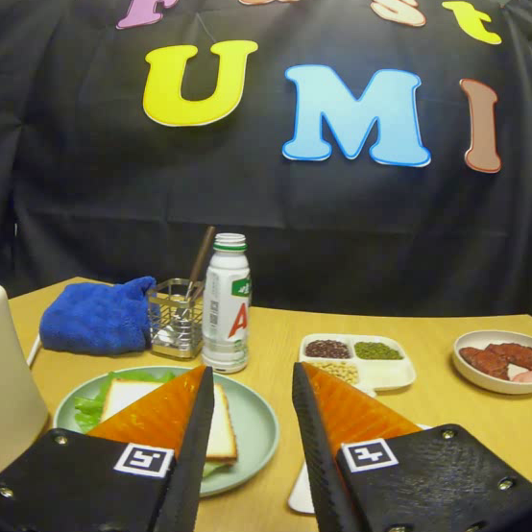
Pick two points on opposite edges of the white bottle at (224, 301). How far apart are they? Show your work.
Actual size ~ 5.8 cm
Endpoints: (202, 301), (249, 303)
Apparent size = sqrt((249 - 202)**2 + (303 - 301)**2) = 47 px
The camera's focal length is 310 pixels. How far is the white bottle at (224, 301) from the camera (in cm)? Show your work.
Depth = focal length * actual size / apparent size = 310 * 5.8 / 47 = 38.3 cm
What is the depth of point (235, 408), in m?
0.284
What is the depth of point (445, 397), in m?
0.301
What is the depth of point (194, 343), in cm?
41.9
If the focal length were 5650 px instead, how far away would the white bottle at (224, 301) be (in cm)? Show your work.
Depth = focal length * actual size / apparent size = 5650 * 5.8 / 47 = 697.2 cm
